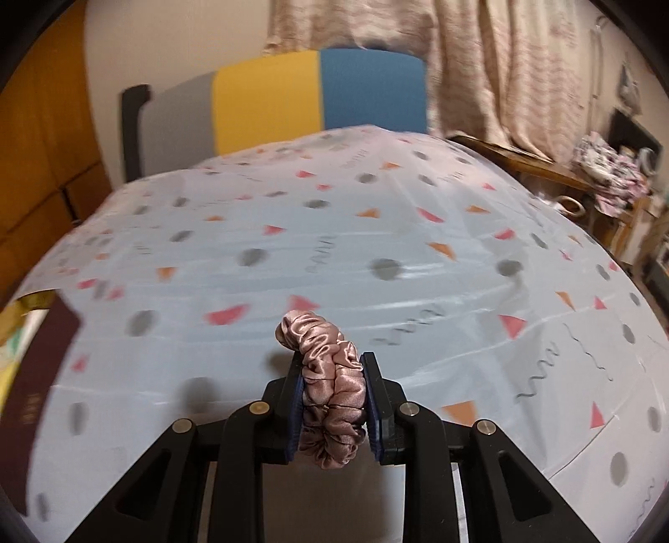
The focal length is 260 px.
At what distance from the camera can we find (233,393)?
0.159 metres

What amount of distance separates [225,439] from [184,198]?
535 millimetres

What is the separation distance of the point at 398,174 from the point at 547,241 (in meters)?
0.263

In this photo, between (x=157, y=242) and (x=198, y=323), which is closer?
(x=198, y=323)

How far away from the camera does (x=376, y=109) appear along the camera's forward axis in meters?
0.700

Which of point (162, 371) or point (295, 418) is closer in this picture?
point (295, 418)

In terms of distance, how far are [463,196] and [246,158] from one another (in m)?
0.610

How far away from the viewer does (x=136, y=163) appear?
0.798m

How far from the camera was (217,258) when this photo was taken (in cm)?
27.0

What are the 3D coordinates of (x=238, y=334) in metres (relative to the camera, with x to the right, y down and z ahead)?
(-0.076, 0.035, 0.198)

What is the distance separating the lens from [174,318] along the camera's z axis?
0.204 metres

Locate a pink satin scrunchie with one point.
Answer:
[330, 388]

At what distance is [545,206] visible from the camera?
1.283 ft

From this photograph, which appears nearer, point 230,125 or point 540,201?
point 540,201

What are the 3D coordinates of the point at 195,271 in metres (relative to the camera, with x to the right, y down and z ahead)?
(-0.151, -0.022, 0.254)

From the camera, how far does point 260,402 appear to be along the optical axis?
78mm

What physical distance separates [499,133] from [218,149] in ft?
3.444

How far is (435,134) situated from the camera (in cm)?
90.4
